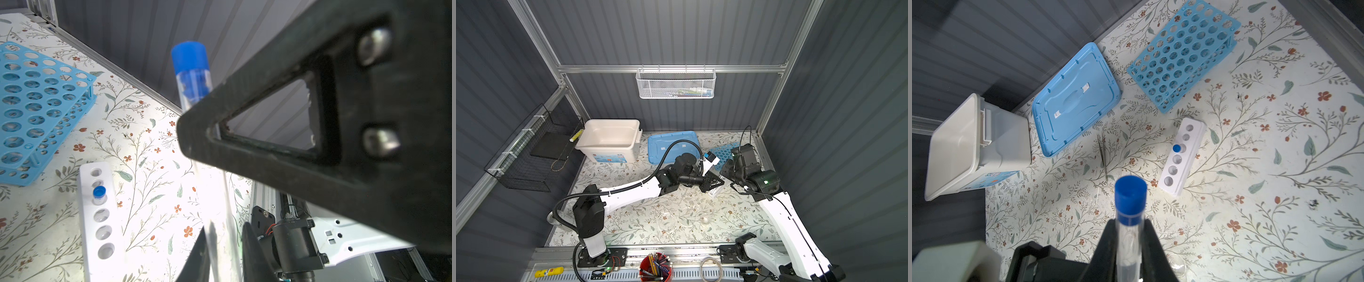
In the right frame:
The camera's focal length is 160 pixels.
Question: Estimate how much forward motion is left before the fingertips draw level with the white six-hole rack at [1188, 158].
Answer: 7.4 in more.

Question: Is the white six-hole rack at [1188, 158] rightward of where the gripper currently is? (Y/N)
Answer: Y.

